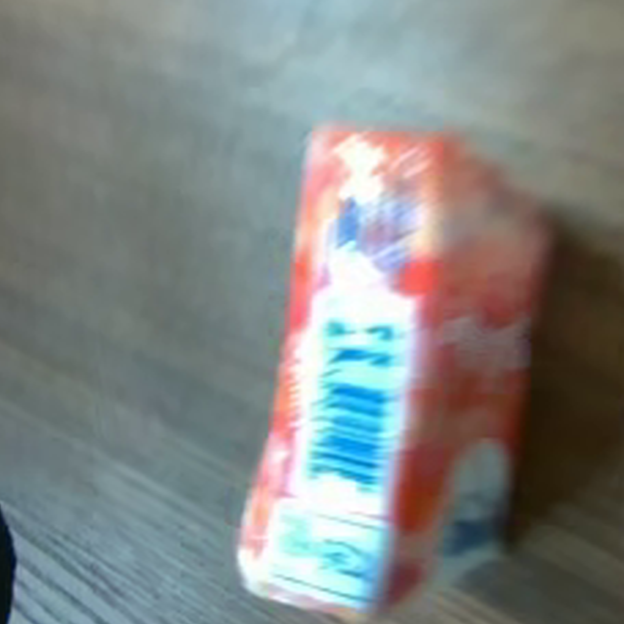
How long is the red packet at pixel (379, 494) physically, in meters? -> That's around 0.072 m.
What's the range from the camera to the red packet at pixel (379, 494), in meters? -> About 0.129 m from the camera.
